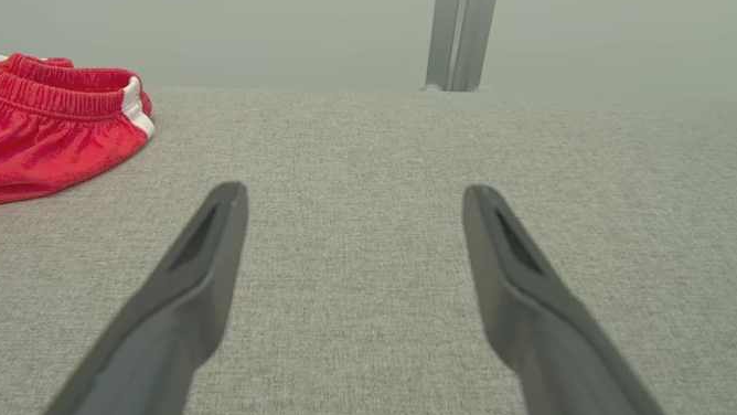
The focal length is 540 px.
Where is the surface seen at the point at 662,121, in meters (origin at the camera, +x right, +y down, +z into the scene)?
(0.227, -0.067, 0.423)

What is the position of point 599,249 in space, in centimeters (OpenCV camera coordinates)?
(11.8, 2.1, 28.3)

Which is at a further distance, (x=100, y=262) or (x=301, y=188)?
(x=301, y=188)

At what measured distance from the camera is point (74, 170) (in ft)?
0.976

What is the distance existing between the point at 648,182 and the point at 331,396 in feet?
0.791

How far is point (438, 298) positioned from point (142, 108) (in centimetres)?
23.8

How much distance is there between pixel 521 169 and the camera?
0.341m

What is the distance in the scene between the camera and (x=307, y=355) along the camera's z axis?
223mm

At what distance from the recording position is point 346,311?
9.49 inches

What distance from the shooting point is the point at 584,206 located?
0.312 meters

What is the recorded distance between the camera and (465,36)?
2.389 feet

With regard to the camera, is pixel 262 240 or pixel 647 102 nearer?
pixel 262 240

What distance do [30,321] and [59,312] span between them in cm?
1.2

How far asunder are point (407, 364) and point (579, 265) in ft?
0.351

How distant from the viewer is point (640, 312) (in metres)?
0.252

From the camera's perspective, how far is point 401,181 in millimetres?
322

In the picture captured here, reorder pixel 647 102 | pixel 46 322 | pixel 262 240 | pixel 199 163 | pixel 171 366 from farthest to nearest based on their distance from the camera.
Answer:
pixel 647 102, pixel 199 163, pixel 262 240, pixel 46 322, pixel 171 366

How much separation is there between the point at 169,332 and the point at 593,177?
31.6 cm

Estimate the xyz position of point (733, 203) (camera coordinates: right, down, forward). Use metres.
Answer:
(0.214, -0.003, 0.325)

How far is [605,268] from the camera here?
27.3 cm

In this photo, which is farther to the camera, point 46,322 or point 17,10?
point 17,10

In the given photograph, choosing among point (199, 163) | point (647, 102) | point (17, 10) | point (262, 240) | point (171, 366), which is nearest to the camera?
point (171, 366)

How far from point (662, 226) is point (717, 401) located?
0.108 m
